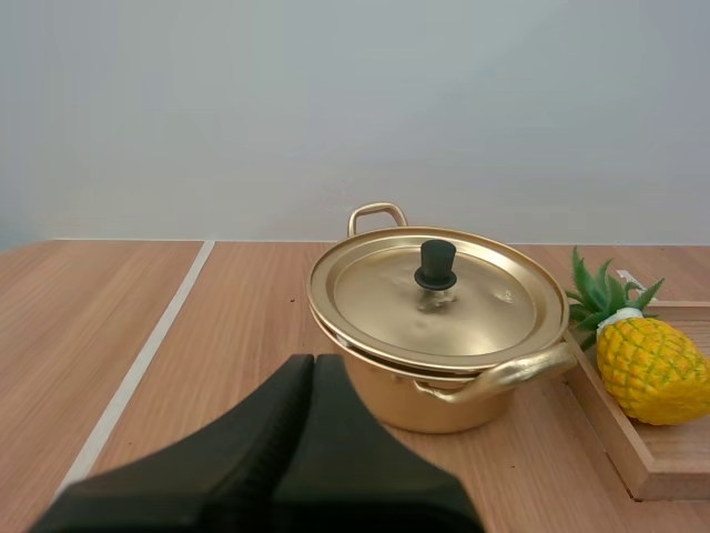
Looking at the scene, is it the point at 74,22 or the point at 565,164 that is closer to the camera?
the point at 74,22

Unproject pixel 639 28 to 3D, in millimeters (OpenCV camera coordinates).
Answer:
(253, -217, 391)

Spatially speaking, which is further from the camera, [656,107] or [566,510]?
[656,107]

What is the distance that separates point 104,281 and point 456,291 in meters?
0.340

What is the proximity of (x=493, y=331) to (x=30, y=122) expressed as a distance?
0.472 meters

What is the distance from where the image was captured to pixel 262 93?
41.3 centimetres

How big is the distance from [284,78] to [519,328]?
31.1 cm

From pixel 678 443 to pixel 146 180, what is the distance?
505 mm

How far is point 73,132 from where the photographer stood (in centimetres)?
42.7

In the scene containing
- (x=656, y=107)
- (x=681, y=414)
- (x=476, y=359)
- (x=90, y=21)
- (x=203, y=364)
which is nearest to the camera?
(x=476, y=359)

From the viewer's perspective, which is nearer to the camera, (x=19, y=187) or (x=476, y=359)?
(x=476, y=359)

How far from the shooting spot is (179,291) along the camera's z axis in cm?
40.6

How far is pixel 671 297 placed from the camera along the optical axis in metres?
0.416

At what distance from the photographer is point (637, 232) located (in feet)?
1.647

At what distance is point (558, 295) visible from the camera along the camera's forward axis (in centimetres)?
28.3

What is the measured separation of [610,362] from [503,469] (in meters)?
0.095

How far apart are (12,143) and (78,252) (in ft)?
0.399

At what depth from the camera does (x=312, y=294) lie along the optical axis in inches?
10.95

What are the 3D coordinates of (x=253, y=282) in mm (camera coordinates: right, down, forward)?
(-107, 17, 421)

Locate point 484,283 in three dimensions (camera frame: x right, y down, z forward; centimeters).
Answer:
(8.3, 1.3, 29.7)

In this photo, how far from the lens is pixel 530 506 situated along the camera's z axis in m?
0.234

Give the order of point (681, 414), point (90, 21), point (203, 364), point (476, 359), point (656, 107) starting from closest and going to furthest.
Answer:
1. point (476, 359)
2. point (681, 414)
3. point (203, 364)
4. point (90, 21)
5. point (656, 107)

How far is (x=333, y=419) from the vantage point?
8.1 centimetres
